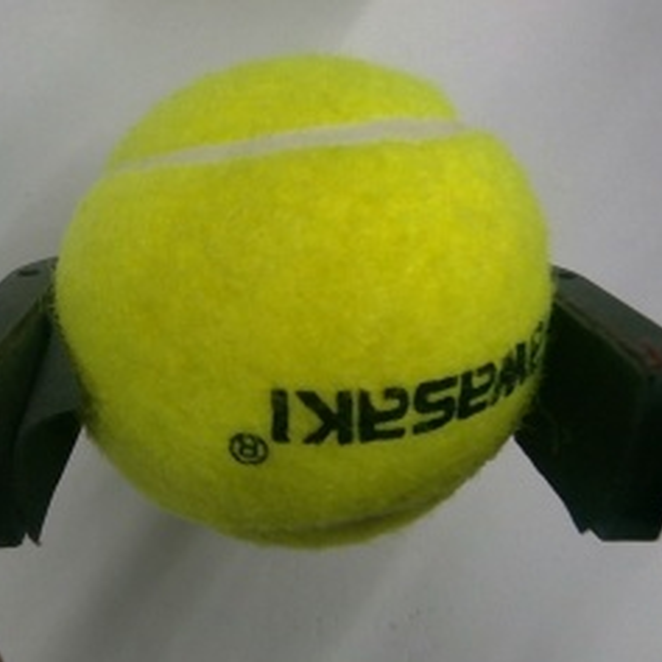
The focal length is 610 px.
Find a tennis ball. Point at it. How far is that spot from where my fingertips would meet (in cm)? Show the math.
Where the fingertips would meet: pixel (286, 309), depth ~ 10.8 cm
Tennis ball: pixel (303, 297), depth ~ 5.4 cm
Forward = object depth - fingertip depth = 5.4 - 10.8 = -5.4 cm
Right of the fingertips ~ -0.1 cm
Down from the fingertips ~ 0.1 cm
Total distance = sqrt(forward**2 + right**2 + down**2) = sqrt((-5.4)**2 + (-0.1)**2 + 0.1**2) = 5.4 cm
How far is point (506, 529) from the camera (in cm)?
15.4
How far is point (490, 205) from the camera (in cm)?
6.1
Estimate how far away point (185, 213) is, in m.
0.06
